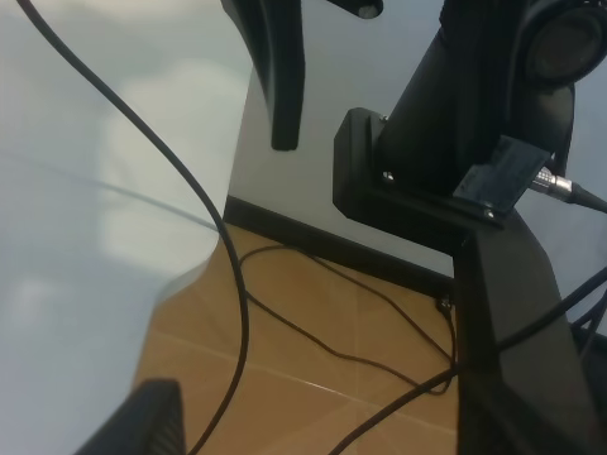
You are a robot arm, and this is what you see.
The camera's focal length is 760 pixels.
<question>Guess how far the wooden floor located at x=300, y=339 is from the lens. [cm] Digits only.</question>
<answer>173.5</answer>
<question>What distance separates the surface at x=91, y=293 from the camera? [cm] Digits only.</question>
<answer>35.5</answer>
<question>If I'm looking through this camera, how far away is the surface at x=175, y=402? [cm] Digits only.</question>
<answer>11.4</answer>
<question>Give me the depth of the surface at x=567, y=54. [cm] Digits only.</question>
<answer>47.5</answer>
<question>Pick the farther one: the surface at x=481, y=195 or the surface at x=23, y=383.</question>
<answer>surface at x=481, y=195</answer>
